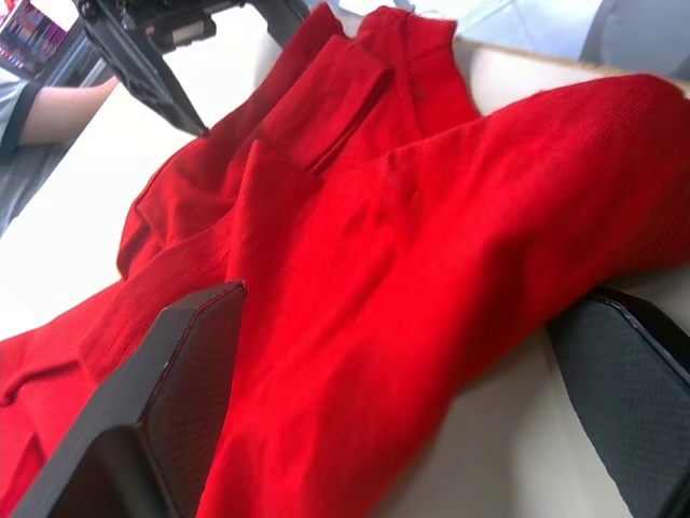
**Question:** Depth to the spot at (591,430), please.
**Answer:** Around 3.1 in.

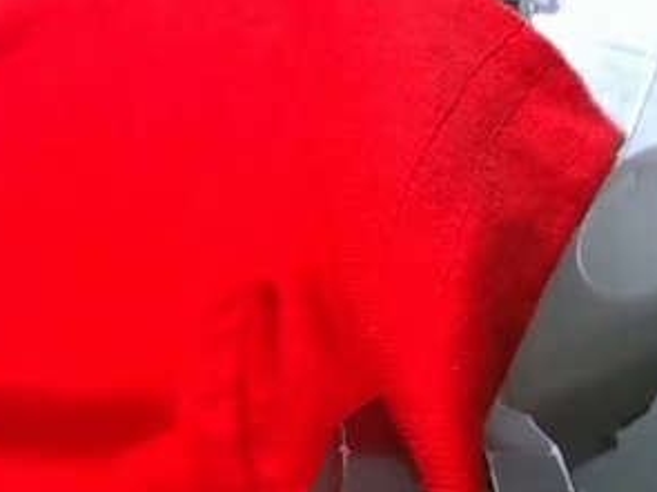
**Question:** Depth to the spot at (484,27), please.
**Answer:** Around 3.7 in.

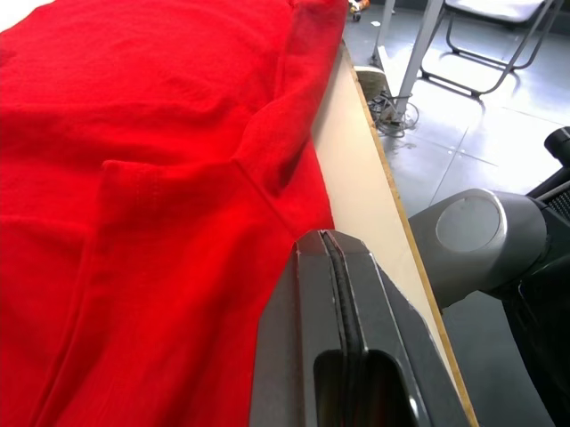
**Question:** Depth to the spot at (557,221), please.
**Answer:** Around 11.2 in.

